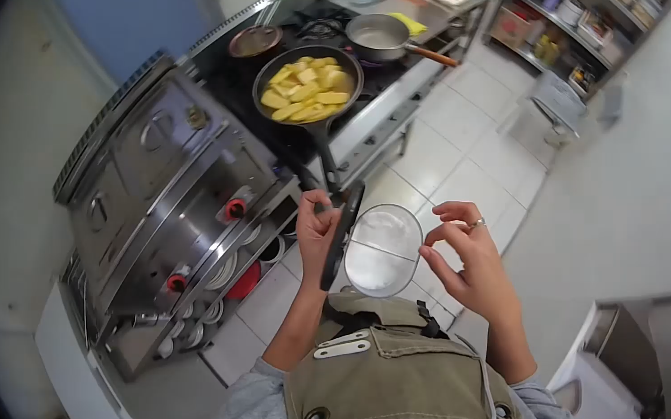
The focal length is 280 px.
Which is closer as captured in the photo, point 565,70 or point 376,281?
point 376,281

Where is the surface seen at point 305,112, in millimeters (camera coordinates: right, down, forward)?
(-82, -247, 670)

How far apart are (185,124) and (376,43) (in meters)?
0.589

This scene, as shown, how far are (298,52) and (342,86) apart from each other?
7.37 inches

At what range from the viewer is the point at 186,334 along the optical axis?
0.987 meters

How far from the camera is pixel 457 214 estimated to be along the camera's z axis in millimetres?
288

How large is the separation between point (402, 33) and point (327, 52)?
0.828 ft

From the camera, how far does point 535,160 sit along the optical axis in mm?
1490

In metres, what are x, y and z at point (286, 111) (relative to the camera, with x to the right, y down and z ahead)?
(-0.131, -0.251, 0.672)

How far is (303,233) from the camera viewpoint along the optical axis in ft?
1.132

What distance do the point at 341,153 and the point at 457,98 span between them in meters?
1.351

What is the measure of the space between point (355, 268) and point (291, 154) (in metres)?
0.475

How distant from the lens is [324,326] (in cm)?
48.6

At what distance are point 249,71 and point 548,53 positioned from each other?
7.180 feet

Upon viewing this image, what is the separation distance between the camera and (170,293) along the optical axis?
0.634 meters

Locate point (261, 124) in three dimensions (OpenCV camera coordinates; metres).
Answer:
(-0.227, -0.251, 0.784)

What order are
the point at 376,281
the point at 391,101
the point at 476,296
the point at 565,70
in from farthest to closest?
the point at 565,70
the point at 391,101
the point at 376,281
the point at 476,296

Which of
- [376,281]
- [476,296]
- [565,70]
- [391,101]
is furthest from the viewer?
[565,70]

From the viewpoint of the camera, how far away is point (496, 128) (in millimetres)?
1563

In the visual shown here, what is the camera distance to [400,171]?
1539 millimetres

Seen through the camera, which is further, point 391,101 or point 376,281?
point 391,101

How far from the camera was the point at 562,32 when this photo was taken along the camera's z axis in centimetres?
121.3
